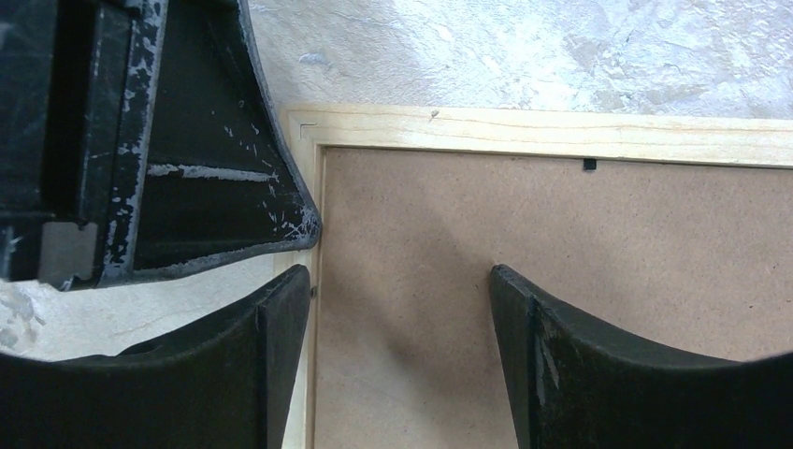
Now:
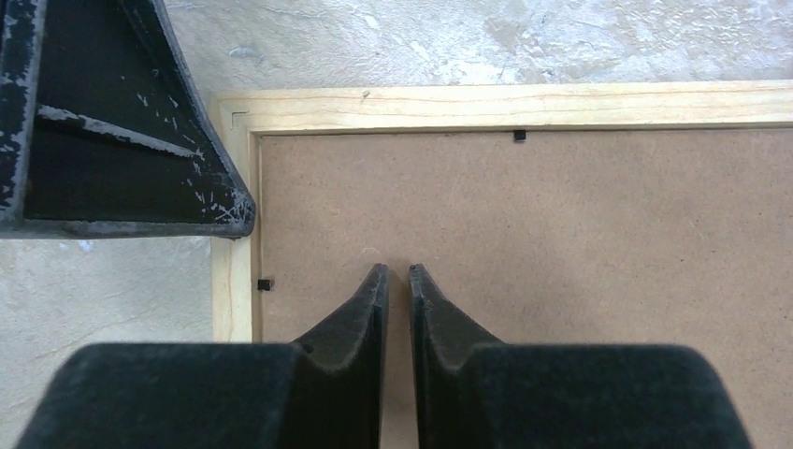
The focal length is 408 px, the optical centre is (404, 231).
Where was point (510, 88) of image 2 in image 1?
[585, 116]
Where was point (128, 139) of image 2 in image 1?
[216, 178]
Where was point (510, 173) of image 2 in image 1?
[575, 202]
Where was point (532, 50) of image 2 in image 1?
[612, 71]
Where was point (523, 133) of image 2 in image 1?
[593, 162]
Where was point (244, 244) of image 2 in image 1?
[306, 253]
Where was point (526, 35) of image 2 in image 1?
[606, 54]
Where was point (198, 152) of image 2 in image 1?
[274, 174]
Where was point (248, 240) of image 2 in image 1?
[310, 250]
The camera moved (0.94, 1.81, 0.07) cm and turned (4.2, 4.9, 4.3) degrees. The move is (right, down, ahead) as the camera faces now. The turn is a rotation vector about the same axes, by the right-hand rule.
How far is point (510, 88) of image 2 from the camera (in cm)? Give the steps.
Same point in image 1: (585, 116)
Lens distortion: small
With the camera's turn undone = (585, 116) rotated by (-4.2, -4.9, -4.3) degrees = (534, 140)
Parallax in y = 140 - 88 = 52 px
Pixels from centre = 140 - 231 = -91 px
Depth = (focal length * move down - pixels from centre * move ahead) / parallax = (408 * 1.81 - (-91) * 0.07) / 52 = (738.48 - (-6.37)) / 52 = 744.85 / 52 = 14.3 cm
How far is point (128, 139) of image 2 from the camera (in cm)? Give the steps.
Same point in image 1: (216, 178)
Lens distortion: small
With the camera's turn undone = (216, 178) rotated by (-4.2, -4.9, -4.3) degrees = (171, 223)
Parallax in y = 223 - 139 = 84 px
Pixels from centre = 223 - 231 = -8 px
Depth = (focal length * move down - pixels from centre * move ahead) / parallax = (408 * 1.81 - (-8) * 0.07) / 84 = (738.48 - (-0.56)) / 84 = 739.04 / 84 = 8.8 cm
